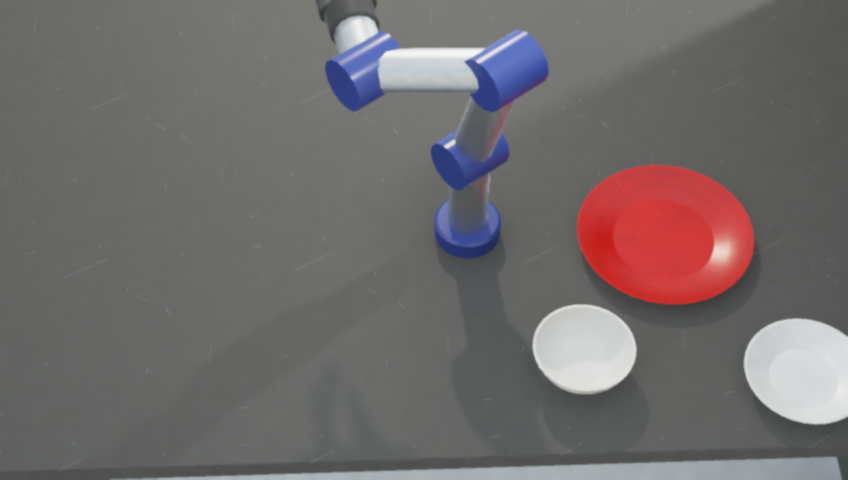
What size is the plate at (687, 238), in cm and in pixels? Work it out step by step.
Real span ≈ 25.1 cm
Edge pixels: (578, 217), (752, 251)
Apparent span = sqrt((752 - 578)^2 + (251 - 217)^2) = 177 px
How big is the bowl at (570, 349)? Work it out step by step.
Real span ≈ 13.4 cm
Edge pixels: (534, 349), (635, 349)
Apparent span = 635 - 534 = 101 px
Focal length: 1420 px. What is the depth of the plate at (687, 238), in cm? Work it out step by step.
Distance from the camera = focal length * real span / apparent span = 1420 * 25.1 / 177 = 201.4 cm
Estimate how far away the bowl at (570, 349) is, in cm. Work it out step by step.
Distance from the camera = focal length * real span / apparent span = 1420 * 13.4 / 101 = 188.4 cm
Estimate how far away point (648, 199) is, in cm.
209.9
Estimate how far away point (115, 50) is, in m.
2.298
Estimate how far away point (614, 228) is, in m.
2.067
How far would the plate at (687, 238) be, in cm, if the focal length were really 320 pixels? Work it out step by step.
Distance from the camera = focal length * real span / apparent span = 320 * 25.1 / 177 = 45.4 cm
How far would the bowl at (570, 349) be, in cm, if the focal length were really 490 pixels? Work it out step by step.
Distance from the camera = focal length * real span / apparent span = 490 * 13.4 / 101 = 65.0 cm
